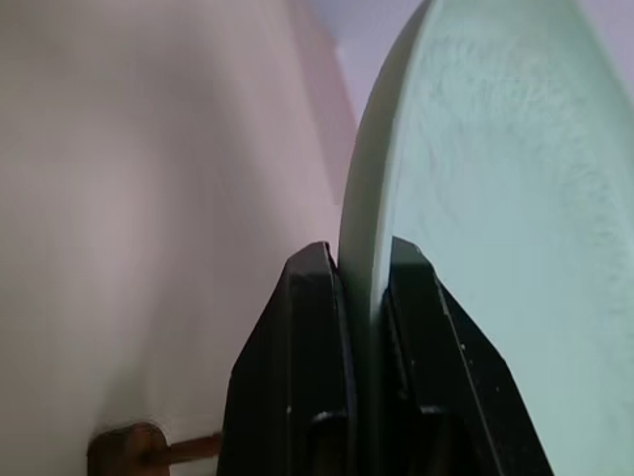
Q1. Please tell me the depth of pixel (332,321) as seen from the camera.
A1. ~2.7 inches

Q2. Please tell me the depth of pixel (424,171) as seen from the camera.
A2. ~5.2 inches

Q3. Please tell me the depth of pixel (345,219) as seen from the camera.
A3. ~3.2 inches

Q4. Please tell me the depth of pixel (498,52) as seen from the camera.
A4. ~6.1 inches

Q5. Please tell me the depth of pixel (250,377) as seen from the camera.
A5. ~2.5 inches

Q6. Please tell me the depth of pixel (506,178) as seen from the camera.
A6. ~6.4 inches

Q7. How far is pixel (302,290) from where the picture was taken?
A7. ~2.8 inches

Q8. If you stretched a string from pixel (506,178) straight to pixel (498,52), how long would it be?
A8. ~1.5 inches

